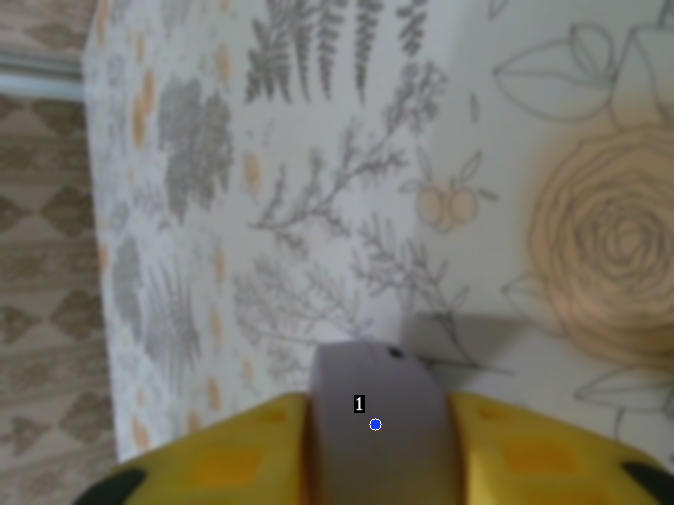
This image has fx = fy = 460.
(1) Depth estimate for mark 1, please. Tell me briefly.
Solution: Mark 1 is at a depth of 3.1 inches.
